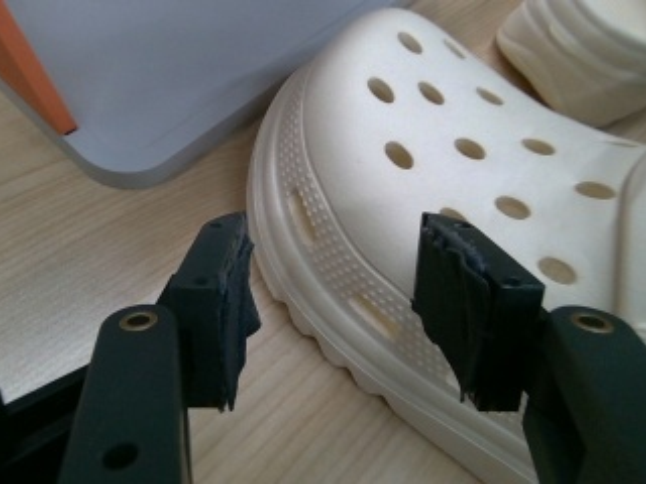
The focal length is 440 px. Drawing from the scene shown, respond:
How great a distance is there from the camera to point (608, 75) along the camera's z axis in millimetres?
229

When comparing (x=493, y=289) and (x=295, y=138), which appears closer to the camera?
(x=493, y=289)

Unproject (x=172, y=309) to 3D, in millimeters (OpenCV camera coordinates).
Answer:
(-25, 11, 72)

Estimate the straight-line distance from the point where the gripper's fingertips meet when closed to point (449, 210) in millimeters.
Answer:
33

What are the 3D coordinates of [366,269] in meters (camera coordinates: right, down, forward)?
(0.012, 0.008, 0.124)

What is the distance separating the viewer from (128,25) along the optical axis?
0.619ft

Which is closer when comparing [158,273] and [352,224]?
[352,224]

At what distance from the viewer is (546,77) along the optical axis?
0.796 ft

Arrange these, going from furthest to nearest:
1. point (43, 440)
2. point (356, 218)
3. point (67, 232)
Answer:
point (67, 232) → point (356, 218) → point (43, 440)

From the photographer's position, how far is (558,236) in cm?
12.7

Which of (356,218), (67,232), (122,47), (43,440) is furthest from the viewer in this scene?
(122,47)

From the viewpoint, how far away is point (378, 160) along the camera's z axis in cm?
12.7

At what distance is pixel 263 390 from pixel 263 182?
7.1 cm

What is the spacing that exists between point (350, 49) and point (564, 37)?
146mm

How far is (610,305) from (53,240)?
0.573 ft

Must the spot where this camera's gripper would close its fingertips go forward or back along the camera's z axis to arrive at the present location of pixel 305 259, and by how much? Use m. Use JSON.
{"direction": "forward", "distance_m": 0.028}

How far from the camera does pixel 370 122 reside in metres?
0.134

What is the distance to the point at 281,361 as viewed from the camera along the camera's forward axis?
0.155m

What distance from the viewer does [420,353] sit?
5.05 inches

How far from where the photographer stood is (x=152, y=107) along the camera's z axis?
17.5 cm

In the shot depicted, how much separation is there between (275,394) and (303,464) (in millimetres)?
24

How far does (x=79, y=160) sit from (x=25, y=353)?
71 millimetres

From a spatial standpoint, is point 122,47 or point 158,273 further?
point 122,47

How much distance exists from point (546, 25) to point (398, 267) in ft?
0.639

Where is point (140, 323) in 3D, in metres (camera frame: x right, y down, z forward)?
(-0.030, 0.013, 0.069)

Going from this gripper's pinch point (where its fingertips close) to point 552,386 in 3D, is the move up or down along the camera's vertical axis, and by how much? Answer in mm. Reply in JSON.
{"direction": "down", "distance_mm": 20}

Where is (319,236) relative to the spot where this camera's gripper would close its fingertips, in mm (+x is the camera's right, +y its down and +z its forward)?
(-3, -4, 24)
